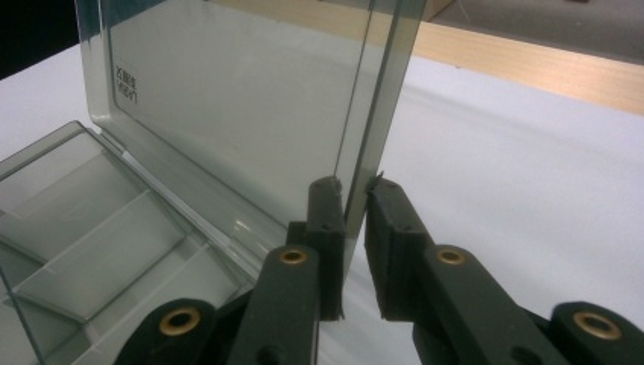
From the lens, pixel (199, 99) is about 0.15 m away.
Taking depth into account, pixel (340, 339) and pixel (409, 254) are 0.09 m apart.
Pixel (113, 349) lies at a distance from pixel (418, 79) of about 0.24 m.
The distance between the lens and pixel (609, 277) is 0.14 m.
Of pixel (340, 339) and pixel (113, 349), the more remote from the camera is pixel (340, 339).
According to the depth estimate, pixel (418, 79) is 0.25 m from the camera.
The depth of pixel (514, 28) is 1.62 m.
